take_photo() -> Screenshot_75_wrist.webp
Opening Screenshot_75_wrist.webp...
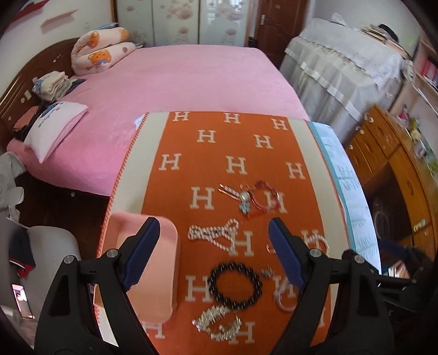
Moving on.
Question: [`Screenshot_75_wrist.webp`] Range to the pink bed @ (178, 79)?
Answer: around 0.920 m

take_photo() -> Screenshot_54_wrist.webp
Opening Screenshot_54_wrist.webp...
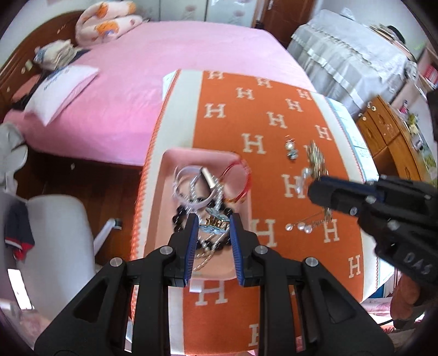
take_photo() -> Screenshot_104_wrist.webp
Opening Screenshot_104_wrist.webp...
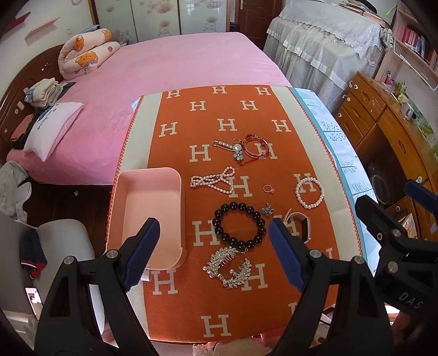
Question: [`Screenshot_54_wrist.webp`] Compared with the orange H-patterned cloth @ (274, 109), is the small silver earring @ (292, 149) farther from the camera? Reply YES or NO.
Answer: NO

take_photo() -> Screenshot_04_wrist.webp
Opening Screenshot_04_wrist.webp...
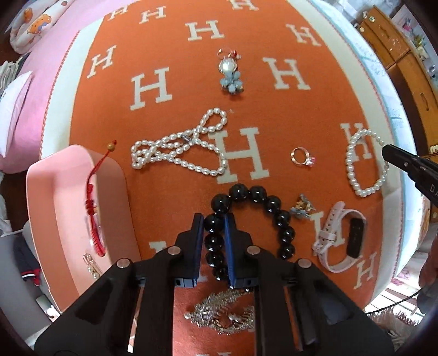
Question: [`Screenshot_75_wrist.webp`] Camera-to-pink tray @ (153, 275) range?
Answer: around 0.235 m

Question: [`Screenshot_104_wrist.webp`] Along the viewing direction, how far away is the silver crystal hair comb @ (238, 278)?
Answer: around 0.239 m

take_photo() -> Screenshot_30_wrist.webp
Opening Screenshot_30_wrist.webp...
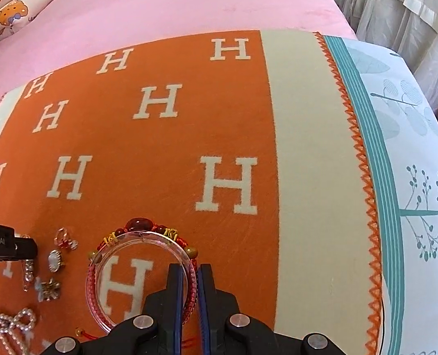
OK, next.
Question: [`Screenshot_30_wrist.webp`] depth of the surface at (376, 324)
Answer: around 0.129 m

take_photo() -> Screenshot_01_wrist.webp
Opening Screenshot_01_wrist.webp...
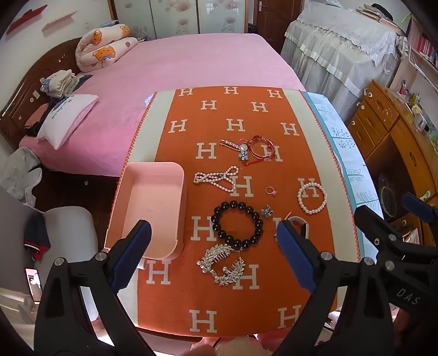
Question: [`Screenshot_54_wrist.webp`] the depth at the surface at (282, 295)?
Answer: around 0.049 m

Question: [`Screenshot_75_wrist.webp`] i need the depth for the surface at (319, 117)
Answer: around 1.312 m

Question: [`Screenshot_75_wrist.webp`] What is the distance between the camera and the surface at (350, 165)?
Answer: around 0.418 m

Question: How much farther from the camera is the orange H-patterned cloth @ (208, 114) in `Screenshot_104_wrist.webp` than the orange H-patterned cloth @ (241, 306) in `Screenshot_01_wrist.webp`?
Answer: 0.234 m

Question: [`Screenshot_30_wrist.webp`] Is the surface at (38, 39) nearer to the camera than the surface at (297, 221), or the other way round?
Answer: the surface at (297, 221)

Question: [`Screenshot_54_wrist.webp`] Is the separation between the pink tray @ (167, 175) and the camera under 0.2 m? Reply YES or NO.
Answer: NO

